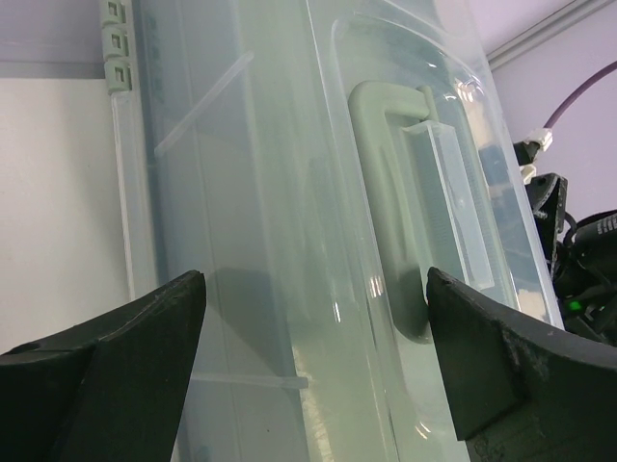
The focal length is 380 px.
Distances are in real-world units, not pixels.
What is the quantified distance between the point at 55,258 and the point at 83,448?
22.0cm

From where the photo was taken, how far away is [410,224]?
166 mm

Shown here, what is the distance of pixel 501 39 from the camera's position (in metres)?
0.690

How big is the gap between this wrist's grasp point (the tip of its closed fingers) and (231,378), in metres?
0.050

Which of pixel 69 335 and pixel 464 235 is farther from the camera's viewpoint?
pixel 464 235

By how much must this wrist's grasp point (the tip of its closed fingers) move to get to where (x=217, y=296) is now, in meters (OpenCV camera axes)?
(-0.039, 0.006, 0.010)

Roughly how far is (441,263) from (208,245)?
4.06 inches

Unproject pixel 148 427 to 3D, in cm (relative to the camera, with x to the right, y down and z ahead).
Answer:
(-4.2, 5.1, 9.9)

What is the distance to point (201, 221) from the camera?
169 millimetres

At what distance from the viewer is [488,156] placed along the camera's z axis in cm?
20.6

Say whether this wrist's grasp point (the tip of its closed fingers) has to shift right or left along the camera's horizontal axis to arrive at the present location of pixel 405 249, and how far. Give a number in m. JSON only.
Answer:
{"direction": "right", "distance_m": 0.040}

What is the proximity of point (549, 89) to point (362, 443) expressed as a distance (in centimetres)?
84.0

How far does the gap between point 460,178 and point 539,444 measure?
0.426ft

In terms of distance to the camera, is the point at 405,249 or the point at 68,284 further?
the point at 68,284

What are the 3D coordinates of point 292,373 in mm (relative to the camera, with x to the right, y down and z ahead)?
(-6, 48, 133)

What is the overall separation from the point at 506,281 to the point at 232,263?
0.441 feet

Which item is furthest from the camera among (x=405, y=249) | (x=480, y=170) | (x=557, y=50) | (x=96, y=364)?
(x=557, y=50)

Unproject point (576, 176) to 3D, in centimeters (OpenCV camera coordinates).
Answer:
(53.0, -11.9, 73.4)

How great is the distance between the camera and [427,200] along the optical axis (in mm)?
179

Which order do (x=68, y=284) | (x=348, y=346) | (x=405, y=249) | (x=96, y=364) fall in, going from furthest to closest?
(x=68, y=284) → (x=405, y=249) → (x=348, y=346) → (x=96, y=364)

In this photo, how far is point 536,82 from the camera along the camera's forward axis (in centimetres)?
74.2

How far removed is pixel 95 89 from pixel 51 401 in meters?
0.303

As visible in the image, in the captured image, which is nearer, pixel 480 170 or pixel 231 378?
pixel 231 378

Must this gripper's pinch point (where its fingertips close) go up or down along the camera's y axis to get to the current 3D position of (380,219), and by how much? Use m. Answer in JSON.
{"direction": "up", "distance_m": 0.026}

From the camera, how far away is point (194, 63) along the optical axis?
0.162m

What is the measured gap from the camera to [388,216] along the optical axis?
162 millimetres

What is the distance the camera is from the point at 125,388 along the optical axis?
87mm
